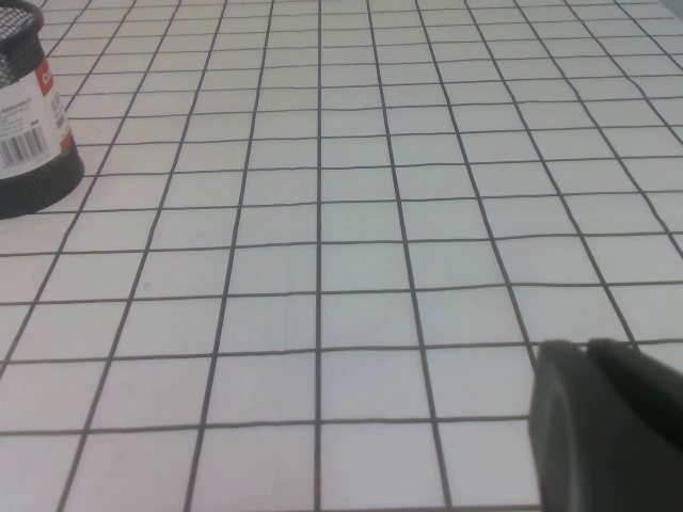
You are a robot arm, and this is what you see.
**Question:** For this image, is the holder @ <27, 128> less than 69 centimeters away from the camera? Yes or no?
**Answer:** Yes.

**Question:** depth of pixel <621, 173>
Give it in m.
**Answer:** About 0.412 meters.

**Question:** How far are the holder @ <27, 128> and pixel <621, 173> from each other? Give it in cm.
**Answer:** About 35.9 centimeters.

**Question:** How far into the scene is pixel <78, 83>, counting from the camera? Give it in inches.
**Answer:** About 21.2 inches.

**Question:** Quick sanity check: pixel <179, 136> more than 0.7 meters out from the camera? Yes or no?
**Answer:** No.

